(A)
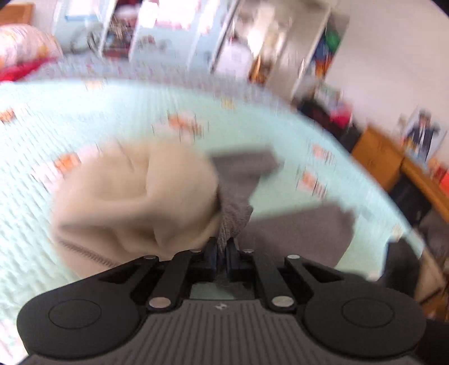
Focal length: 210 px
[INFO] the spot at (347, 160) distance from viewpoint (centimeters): 85.2
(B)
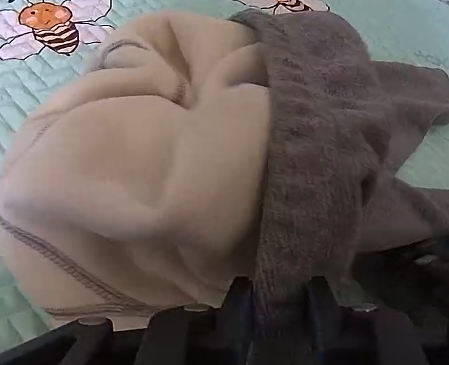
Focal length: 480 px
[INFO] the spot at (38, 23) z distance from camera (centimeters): 35.8
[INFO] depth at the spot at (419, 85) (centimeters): 49.3
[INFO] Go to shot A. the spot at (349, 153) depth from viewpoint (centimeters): 138.8
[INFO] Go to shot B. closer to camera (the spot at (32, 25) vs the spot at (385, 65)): spot at (32, 25)
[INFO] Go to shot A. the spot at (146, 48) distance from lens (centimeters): 175.9
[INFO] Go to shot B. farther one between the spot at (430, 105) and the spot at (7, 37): spot at (430, 105)
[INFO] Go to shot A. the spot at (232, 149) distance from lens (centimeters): 51.7
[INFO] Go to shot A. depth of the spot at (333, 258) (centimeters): 31.1
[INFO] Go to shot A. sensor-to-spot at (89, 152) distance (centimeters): 33.8
